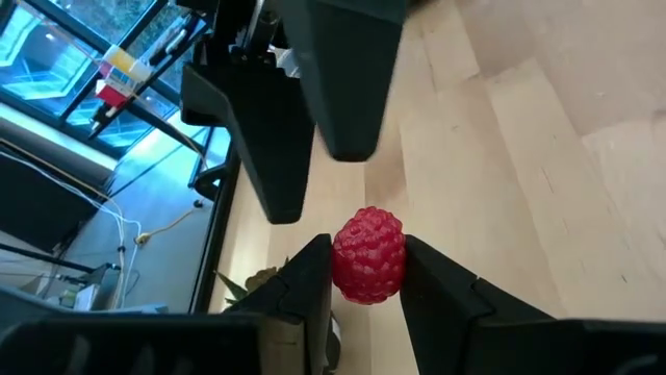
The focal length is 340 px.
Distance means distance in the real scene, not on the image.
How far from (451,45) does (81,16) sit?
3.662 meters

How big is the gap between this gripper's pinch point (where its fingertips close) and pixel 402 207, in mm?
215

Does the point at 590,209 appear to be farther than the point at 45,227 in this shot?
No

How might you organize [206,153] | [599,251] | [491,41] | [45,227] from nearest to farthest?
1. [599,251]
2. [491,41]
3. [206,153]
4. [45,227]

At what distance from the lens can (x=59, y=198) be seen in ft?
11.248

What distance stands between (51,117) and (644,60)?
4826 mm

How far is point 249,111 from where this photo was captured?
135mm

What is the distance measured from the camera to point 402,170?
0.340 metres

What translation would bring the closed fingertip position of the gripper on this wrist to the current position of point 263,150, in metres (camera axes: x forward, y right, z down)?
(0.020, -0.038, -0.035)

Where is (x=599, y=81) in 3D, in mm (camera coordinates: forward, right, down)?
(256, 203, -84)

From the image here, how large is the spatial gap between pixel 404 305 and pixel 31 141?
4.707 m

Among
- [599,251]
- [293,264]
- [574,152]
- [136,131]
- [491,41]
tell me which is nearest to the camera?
[293,264]

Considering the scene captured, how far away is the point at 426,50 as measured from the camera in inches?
15.93

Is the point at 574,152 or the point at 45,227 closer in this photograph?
the point at 574,152

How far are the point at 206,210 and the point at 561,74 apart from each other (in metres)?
2.299

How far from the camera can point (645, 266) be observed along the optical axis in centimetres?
19.2

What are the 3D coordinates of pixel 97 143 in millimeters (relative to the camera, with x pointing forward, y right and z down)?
(3927, -2809, -561)

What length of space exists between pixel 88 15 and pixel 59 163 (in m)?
1.677

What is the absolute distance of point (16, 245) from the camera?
3095 mm

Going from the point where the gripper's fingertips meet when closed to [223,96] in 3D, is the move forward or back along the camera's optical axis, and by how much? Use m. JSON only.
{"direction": "forward", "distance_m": 0.027}

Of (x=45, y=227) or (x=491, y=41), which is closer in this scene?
(x=491, y=41)

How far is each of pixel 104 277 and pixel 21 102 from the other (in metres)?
2.344

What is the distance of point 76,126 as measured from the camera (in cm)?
374.8

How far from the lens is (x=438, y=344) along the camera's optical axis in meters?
0.072

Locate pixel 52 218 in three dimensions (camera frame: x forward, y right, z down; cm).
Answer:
(335.3, -285.2, 27.5)

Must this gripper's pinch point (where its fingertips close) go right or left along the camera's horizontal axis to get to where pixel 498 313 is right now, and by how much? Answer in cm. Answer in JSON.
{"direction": "right", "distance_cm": 1.9}

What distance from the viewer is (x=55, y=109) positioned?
11.791 feet
